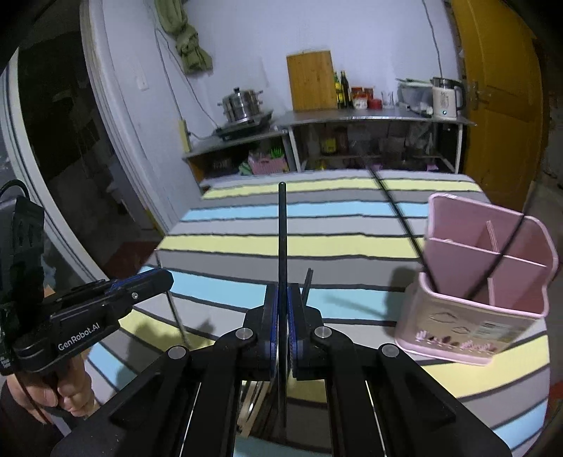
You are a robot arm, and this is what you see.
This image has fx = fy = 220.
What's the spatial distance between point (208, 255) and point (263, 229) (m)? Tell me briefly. Point (263, 229) lies at a distance from point (208, 255) of about 0.116 metres.
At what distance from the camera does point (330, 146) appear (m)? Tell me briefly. In this image, the depth of point (330, 146) is roughly 1.367 metres.
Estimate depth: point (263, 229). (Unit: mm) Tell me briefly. From where the picture was taken, point (263, 229) is about 412 millimetres away.
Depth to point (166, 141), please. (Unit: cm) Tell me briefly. Point (166, 141) lies at roughly 113.4 centimetres from the camera.
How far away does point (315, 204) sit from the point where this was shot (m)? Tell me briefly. The range from the camera to point (315, 204) is 0.436 metres.
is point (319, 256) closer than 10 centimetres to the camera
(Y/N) N
